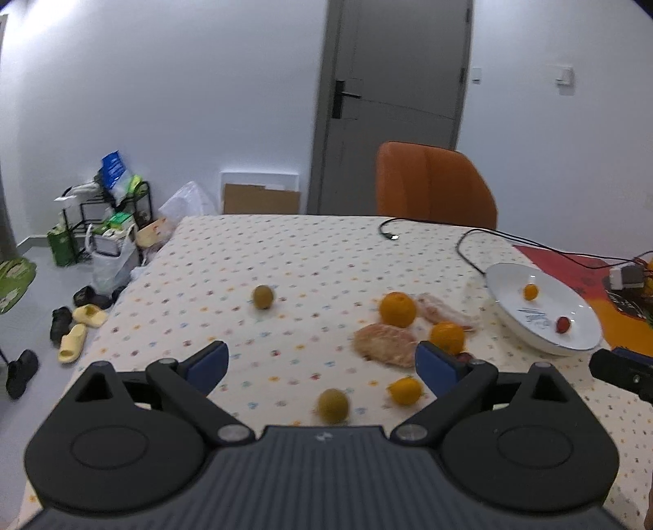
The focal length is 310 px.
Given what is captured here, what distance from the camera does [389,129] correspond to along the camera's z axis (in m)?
1.59

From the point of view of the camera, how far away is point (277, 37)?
1269 millimetres

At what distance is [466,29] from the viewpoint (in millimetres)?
1258

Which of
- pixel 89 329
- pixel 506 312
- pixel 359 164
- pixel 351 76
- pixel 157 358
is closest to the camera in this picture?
pixel 157 358

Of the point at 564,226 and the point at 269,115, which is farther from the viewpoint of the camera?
the point at 269,115

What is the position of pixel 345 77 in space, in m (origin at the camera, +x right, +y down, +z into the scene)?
(0.120, -1.072, 1.422)

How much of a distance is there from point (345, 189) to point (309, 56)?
32.13 inches

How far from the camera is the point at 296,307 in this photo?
1.132ft

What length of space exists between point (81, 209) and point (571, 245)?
2.67m

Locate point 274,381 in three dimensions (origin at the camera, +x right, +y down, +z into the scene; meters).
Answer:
(-0.043, 0.095, 0.251)

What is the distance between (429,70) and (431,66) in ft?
0.11

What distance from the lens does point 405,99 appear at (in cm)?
150.6

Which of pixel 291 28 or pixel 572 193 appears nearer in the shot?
pixel 572 193

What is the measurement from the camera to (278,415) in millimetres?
221

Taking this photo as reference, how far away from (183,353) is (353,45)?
5.660 ft

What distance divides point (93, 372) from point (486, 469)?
0.359 ft

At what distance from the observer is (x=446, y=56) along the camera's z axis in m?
1.37

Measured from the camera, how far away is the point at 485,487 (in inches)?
1.54

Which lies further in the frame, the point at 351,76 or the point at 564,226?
the point at 351,76

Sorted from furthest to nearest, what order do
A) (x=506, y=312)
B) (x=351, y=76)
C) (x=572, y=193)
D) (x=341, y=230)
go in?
(x=351, y=76) → (x=572, y=193) → (x=341, y=230) → (x=506, y=312)

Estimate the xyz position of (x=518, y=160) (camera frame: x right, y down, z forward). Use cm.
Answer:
(90.1, -52.0, 112.8)

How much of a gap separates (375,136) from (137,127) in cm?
141.9

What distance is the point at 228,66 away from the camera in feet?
4.35
